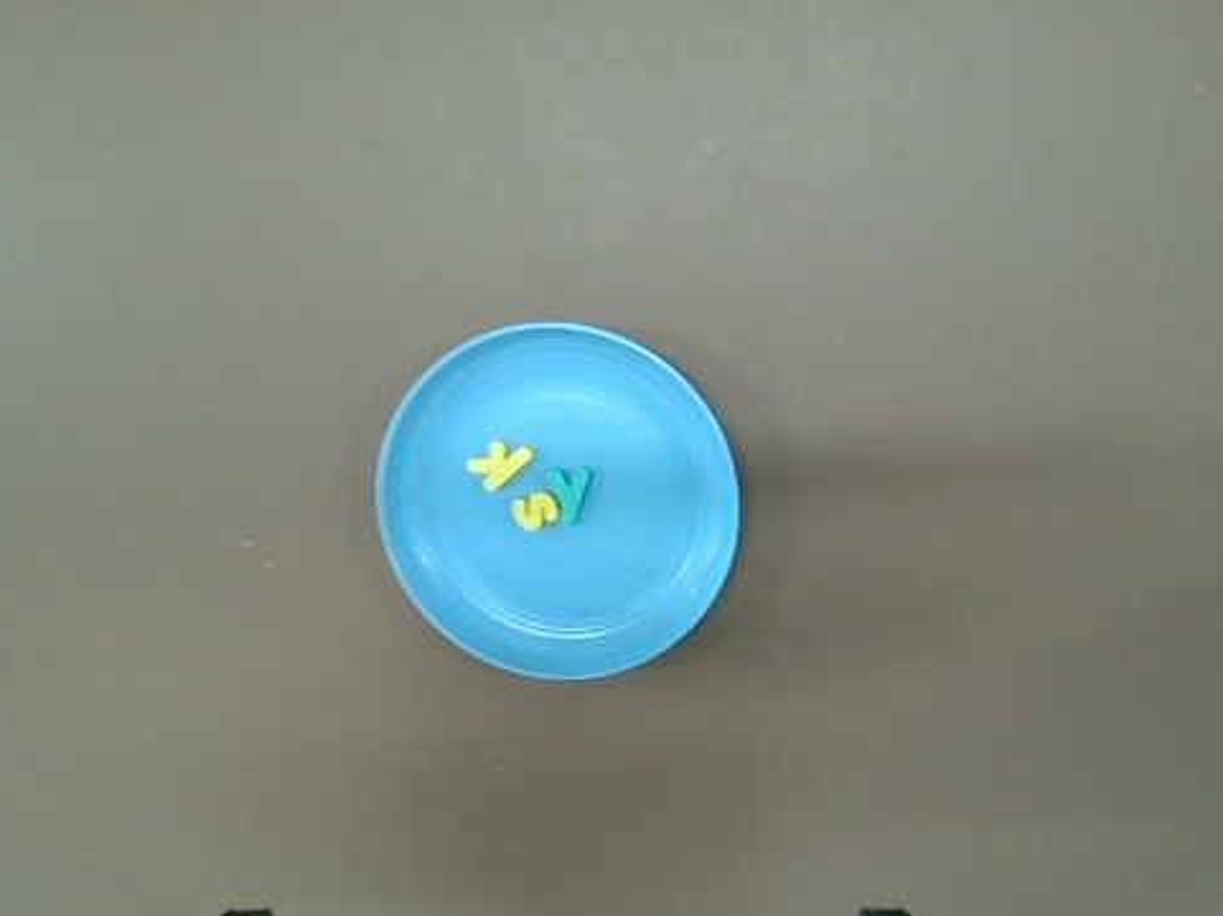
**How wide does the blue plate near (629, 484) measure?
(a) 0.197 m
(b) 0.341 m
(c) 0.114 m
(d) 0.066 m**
a

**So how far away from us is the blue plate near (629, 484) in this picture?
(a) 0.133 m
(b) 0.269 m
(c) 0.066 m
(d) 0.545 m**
d

